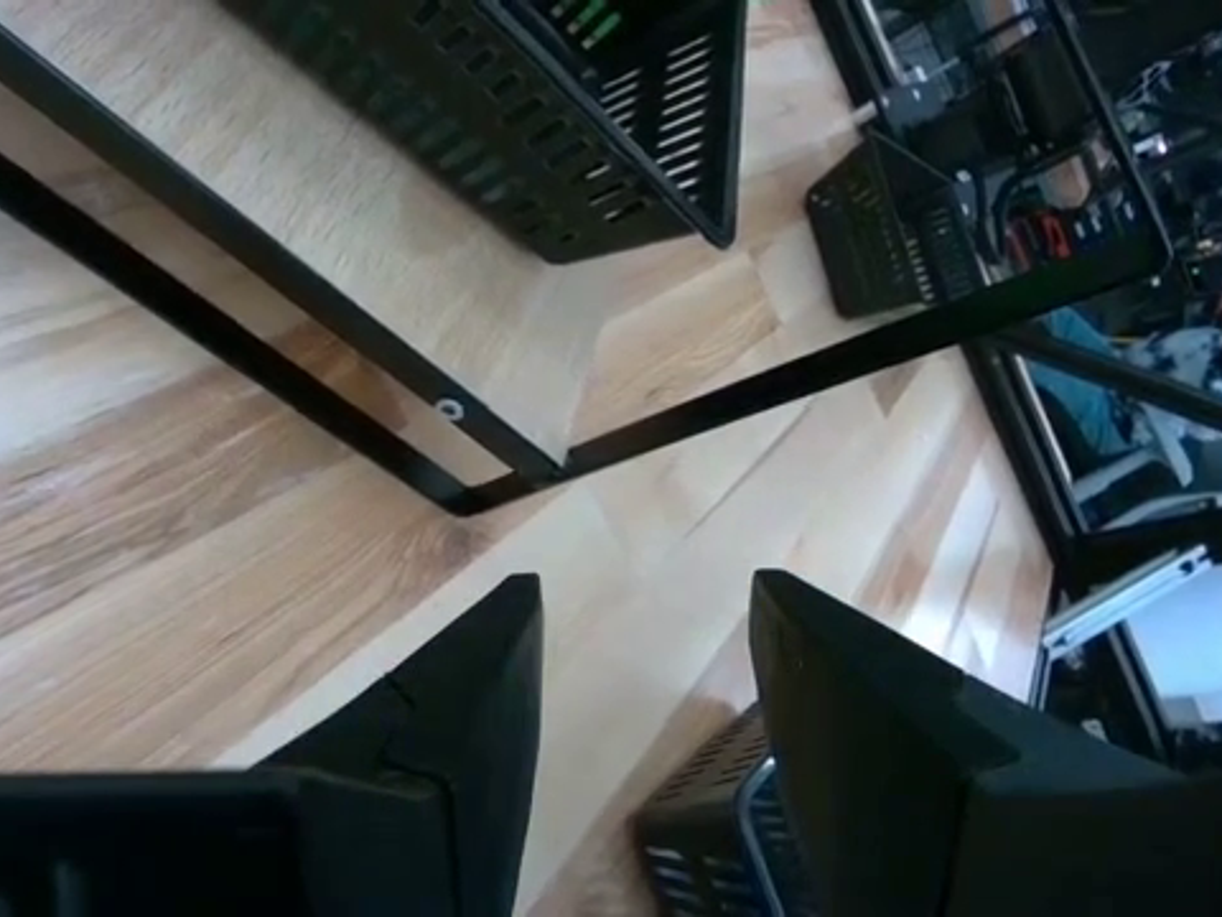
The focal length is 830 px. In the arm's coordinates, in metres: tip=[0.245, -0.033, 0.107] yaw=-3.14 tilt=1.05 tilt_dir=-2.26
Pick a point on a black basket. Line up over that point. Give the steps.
Black basket: pixel (558, 103)
Going straight down, the gripper lands at: (223, 688)
Error right in the picture ≈ 0.013 m
Error up in the picture ≈ 0.122 m
Picture right, in the arm's axes = (cos(yaw), sin(yaw)) = (cos(-3.14), sin(-3.14)) = (-1.000, -0.002)
Picture up, in the arm's axes = (-sin(yaw), cos(yaw)) = (0.002, -1.000)
Move = error right · picture right + error up · picture up = 0.013 · (-1.000, -0.002) + 0.122 · (0.002, -1.000) = (-0.013, -0.122) m
Goal = tip + move = (0.245, -0.033) + (-0.013, -0.122) = (0.232, -0.155) m
Length of the move = √((-0.013)² + (-0.122)²) = 0.123 m
Already lined up (within 0.02 m)? 0.123 ≥ 0.02, so no
